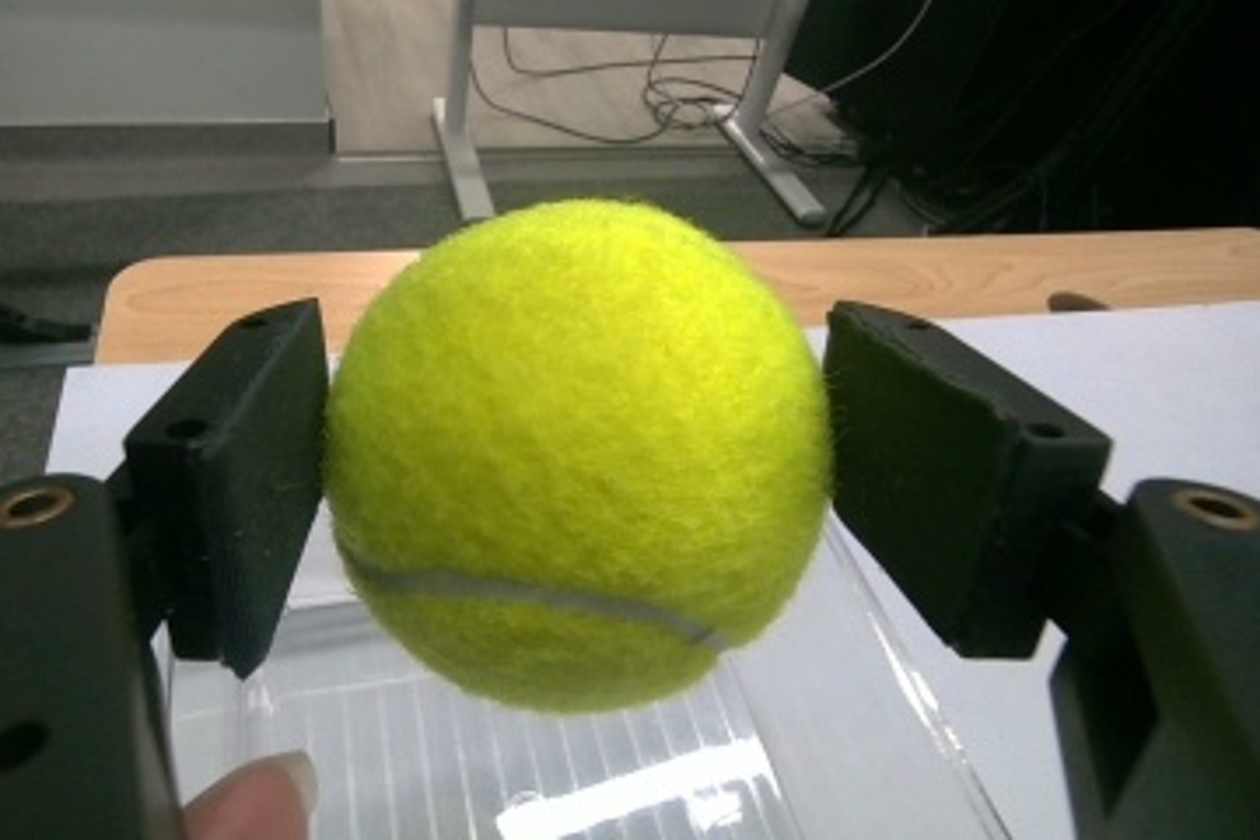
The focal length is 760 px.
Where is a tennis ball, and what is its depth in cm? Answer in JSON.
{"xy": [579, 446], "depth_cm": 6.8}
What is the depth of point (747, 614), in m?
0.08
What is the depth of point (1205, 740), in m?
0.05
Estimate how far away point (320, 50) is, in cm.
159.1
